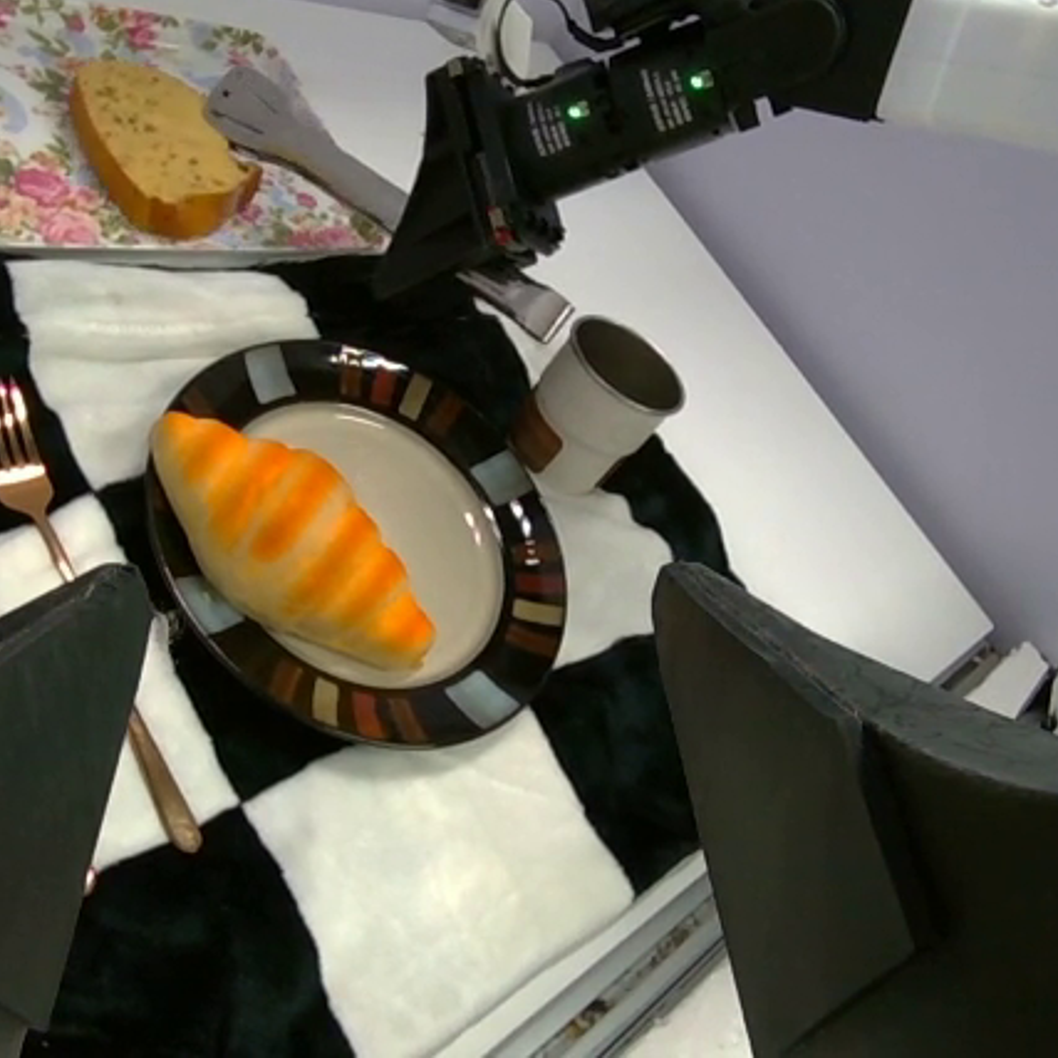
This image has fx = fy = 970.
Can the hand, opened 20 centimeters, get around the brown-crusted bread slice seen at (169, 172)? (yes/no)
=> yes
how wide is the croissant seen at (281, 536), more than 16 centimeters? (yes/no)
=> no
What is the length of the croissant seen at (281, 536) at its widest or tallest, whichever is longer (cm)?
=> 12.8
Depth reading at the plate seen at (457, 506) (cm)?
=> 51.7
